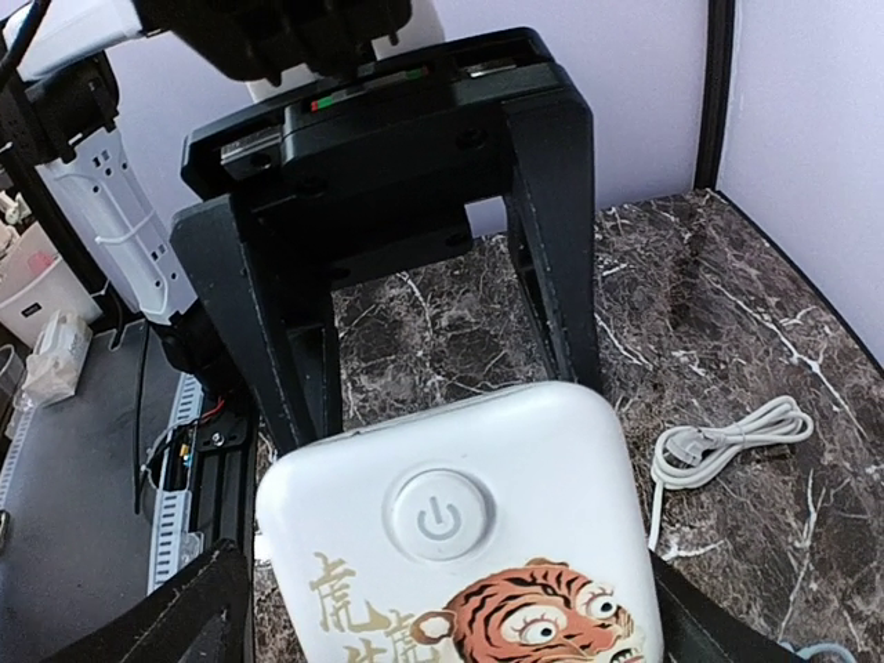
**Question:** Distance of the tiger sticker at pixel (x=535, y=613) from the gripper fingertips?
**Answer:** Approx. 4.0 cm

